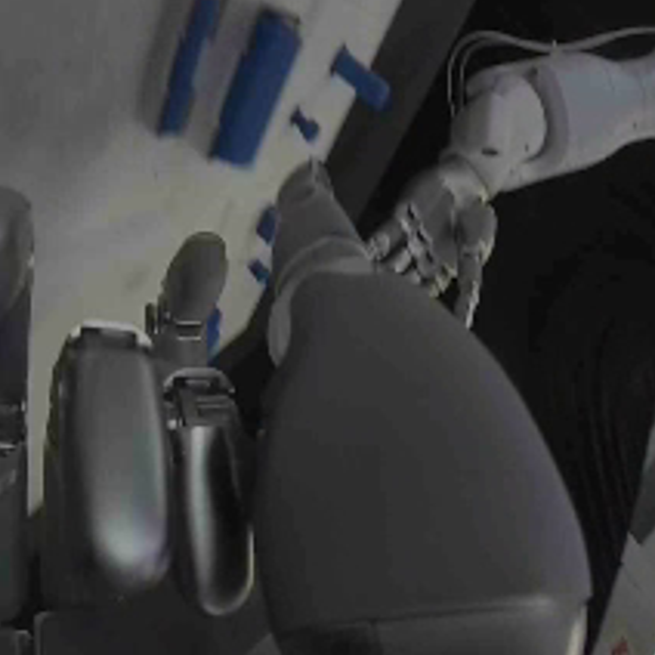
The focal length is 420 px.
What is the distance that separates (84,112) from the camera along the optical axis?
0.136m

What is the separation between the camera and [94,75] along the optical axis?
0.130 m

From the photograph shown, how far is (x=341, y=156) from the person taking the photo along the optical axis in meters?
0.486

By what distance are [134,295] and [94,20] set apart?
0.152 meters

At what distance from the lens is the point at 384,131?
0.616m

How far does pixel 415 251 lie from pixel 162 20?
0.269 metres

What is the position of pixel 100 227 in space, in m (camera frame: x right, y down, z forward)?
(-0.110, -0.040, 0.182)

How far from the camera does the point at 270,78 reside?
0.670ft

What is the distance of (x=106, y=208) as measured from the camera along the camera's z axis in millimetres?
179

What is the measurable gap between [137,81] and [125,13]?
2.9cm

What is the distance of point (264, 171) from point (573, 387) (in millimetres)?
1176

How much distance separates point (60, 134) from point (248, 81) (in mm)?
104

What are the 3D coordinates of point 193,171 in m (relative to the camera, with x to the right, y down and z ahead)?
(-0.078, -0.075, 0.231)

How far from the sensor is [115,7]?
0.396 feet

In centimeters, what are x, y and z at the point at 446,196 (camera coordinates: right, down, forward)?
(10.8, -9.3, 36.5)

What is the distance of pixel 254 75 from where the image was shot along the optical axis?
0.200 meters

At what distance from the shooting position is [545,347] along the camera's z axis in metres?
1.106
